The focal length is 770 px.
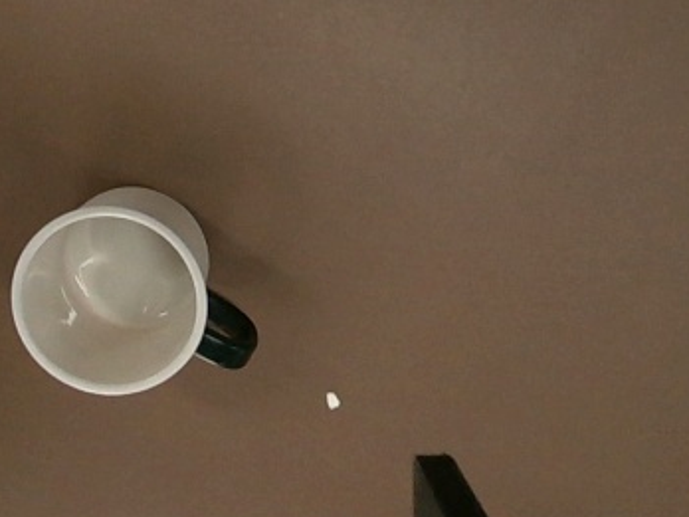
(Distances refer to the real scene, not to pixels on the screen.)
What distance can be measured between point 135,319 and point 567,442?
0.901 ft

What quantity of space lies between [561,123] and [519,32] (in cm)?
5.8

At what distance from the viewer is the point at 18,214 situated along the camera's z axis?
43.0cm

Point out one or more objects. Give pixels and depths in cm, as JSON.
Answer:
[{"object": "small white crumb", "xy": [333, 401], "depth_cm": 47.8}]

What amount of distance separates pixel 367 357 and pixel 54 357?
187mm

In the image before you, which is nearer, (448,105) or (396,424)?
(448,105)

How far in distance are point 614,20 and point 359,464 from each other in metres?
0.30

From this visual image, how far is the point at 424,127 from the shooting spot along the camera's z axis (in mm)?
444

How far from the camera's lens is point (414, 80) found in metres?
0.44

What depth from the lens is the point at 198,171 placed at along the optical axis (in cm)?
43.6

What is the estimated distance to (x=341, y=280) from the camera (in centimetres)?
46.2

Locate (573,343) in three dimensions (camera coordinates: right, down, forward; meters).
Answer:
(0.135, 0.050, 0.487)

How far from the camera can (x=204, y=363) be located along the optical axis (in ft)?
1.53

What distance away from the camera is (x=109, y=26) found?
409 mm

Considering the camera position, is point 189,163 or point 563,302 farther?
point 563,302

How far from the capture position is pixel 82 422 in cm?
46.7

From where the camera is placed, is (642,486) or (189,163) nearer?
(189,163)

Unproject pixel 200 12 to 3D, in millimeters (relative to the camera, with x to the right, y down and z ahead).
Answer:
(-80, -138, 413)
